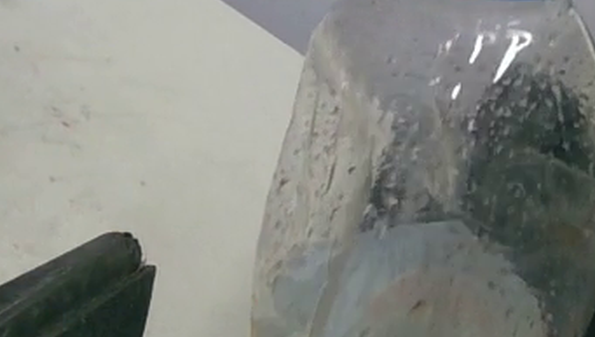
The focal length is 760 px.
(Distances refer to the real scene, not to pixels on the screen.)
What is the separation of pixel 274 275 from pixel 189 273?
402 millimetres

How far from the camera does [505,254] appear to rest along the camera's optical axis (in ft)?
0.332

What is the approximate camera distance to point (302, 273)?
10.7 centimetres

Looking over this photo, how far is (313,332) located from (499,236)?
3.0 cm

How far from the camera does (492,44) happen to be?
0.297 feet

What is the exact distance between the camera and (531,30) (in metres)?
0.091

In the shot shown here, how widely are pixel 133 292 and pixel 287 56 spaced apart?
24.04 inches

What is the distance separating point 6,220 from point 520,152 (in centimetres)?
42.3

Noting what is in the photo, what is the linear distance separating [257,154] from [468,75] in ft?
1.738

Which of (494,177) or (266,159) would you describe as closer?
(494,177)

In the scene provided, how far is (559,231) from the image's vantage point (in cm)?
10.1

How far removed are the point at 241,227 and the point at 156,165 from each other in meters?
0.076

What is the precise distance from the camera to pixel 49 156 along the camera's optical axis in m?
0.515

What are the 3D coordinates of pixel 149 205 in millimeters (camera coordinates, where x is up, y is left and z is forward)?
(-25, 99, 529)

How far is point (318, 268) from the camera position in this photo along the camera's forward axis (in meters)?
0.105

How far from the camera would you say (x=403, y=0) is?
92 mm

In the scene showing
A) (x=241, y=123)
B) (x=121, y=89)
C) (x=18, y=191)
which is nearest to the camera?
(x=18, y=191)

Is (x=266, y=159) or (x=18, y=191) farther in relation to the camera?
(x=266, y=159)

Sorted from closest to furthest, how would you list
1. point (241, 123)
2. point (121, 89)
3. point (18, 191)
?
point (18, 191) < point (121, 89) < point (241, 123)

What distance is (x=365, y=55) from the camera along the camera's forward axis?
0.313ft

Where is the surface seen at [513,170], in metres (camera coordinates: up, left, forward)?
(0.000, -0.028, 0.096)

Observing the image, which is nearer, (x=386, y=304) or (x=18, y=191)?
(x=386, y=304)

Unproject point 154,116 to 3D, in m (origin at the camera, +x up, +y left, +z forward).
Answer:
(0.040, 0.107, 0.592)
